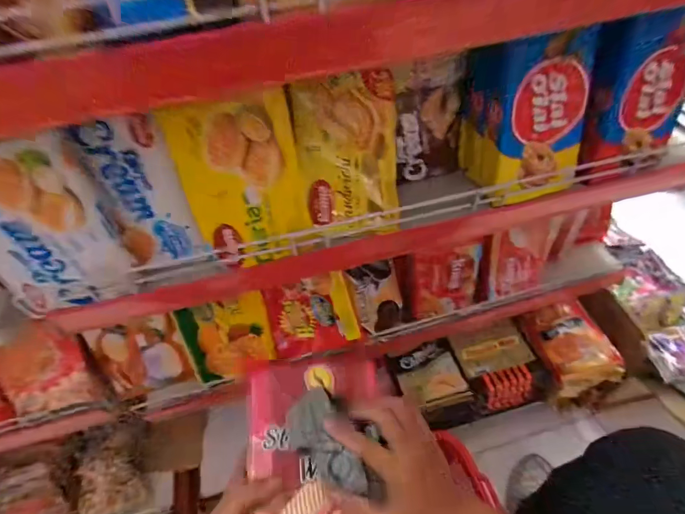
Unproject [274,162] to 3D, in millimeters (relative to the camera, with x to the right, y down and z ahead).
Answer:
(-73, -101, 426)

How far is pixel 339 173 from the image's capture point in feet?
1.60

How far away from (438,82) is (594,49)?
16.2 cm

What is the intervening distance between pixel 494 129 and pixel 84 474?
921 mm

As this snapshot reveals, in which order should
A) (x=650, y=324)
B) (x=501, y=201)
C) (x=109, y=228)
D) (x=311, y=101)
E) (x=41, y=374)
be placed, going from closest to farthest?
(x=109, y=228) → (x=311, y=101) → (x=501, y=201) → (x=41, y=374) → (x=650, y=324)

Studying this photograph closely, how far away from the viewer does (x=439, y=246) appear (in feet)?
1.99

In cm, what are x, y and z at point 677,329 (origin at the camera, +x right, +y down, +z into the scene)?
(68.2, 14.6, 80.8)

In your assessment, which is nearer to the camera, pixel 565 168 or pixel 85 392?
pixel 565 168

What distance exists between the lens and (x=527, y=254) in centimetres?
64.4

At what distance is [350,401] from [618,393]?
2.067ft

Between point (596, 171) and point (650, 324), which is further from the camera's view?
point (650, 324)

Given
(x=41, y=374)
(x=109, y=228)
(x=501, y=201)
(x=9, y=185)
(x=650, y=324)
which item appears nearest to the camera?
(x=9, y=185)

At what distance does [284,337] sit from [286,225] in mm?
237

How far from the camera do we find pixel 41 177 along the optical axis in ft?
1.16

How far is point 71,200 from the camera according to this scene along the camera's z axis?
36.8 cm

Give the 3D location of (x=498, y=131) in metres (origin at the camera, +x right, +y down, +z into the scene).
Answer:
(0.183, -0.147, 0.465)

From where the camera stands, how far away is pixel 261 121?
401mm

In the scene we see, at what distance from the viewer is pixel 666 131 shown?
1.622 ft

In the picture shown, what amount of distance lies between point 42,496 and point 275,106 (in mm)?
845

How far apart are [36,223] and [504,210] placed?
1.782ft

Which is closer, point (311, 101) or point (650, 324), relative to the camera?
point (311, 101)

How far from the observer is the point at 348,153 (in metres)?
0.47

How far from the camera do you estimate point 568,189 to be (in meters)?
0.54
